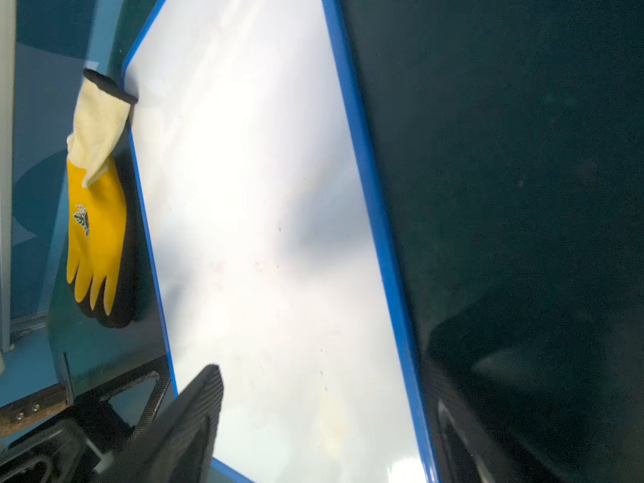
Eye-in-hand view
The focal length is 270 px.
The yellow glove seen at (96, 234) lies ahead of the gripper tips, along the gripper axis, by 15.2 centimetres.
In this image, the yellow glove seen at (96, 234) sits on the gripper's left.
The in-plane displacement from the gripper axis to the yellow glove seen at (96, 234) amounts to 19.8 centimetres to the left and 2.4 centimetres down.
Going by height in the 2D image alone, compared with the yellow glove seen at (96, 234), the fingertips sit lower.
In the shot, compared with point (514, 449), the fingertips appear higher.
